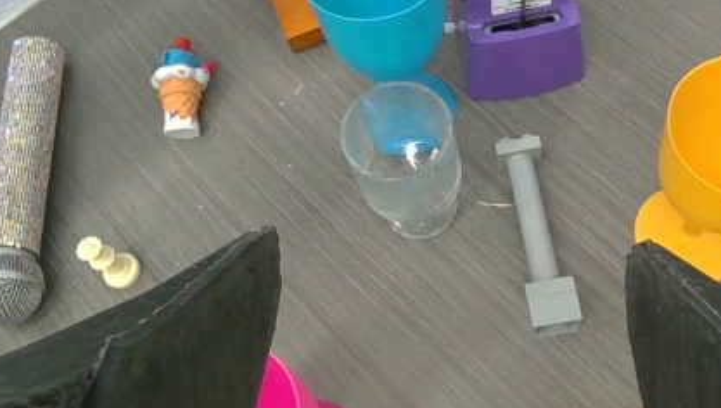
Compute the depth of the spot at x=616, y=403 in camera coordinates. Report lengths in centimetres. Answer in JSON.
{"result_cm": 46.6}
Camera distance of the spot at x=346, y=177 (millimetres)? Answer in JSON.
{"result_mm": 569}
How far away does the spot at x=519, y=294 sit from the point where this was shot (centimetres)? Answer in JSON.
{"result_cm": 50.6}
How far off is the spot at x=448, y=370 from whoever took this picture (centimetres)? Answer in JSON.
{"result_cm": 49.7}
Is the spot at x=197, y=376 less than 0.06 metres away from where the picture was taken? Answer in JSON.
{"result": false}
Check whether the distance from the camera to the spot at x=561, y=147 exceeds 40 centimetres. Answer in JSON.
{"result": true}
